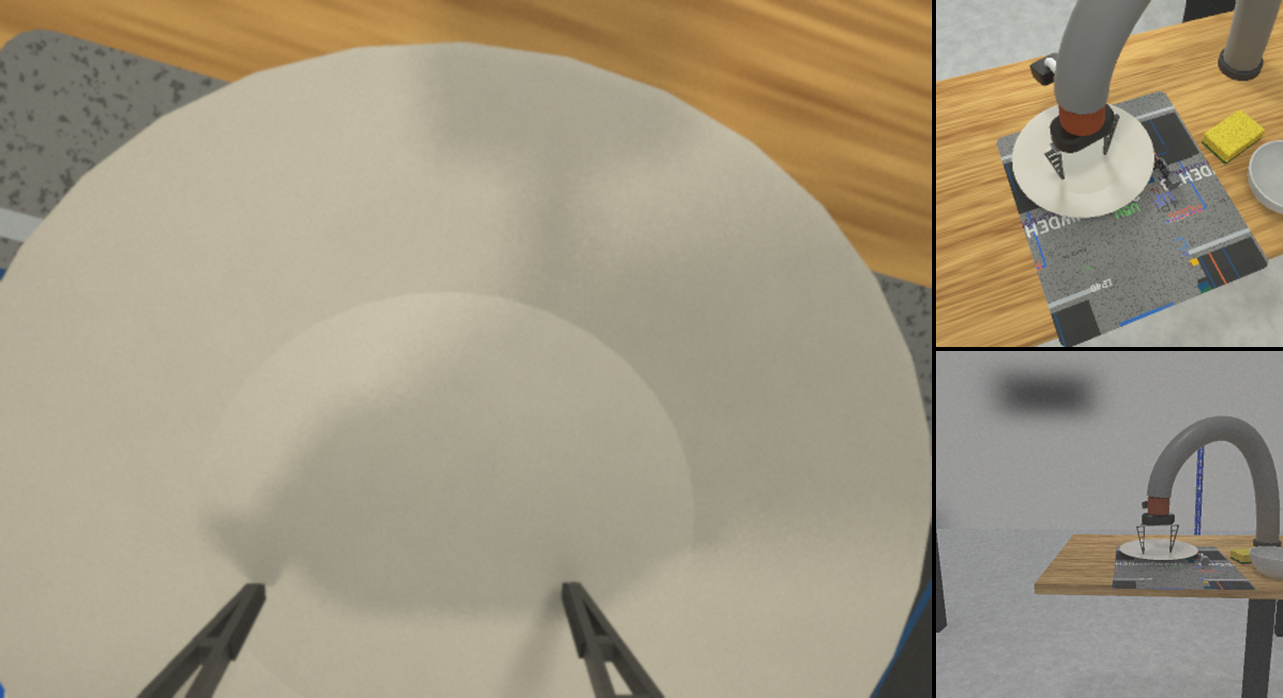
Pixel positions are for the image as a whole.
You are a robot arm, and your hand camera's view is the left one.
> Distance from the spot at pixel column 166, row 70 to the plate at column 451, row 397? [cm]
10.6 centimeters
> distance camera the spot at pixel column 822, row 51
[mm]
123 millimeters
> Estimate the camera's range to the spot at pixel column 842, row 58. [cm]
12.4 centimeters
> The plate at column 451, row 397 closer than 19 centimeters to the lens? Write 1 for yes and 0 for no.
1
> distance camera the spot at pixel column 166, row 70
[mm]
122 millimeters
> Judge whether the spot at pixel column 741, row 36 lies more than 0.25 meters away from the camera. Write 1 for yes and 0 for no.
0
